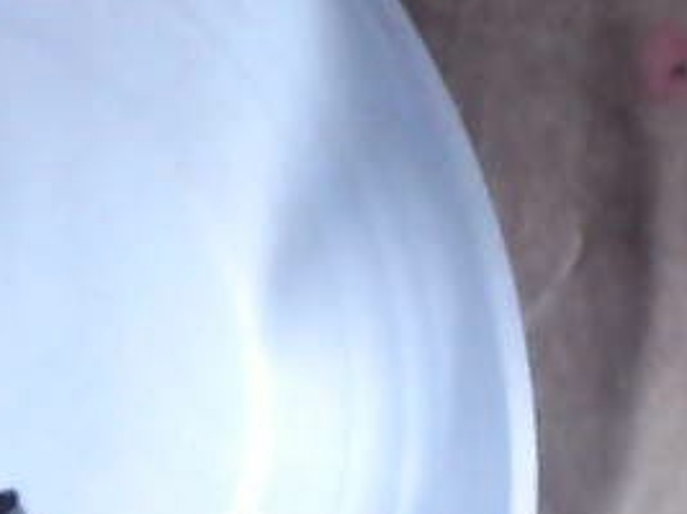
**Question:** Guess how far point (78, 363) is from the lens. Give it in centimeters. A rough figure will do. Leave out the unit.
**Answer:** 18

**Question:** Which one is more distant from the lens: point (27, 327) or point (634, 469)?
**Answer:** point (27, 327)

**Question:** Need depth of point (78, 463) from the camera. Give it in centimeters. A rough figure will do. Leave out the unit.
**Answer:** 19

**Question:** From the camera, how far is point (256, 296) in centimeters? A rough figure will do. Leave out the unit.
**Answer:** 17

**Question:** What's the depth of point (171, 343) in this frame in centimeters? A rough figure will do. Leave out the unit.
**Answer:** 18

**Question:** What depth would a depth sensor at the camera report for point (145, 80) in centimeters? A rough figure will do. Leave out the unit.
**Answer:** 17

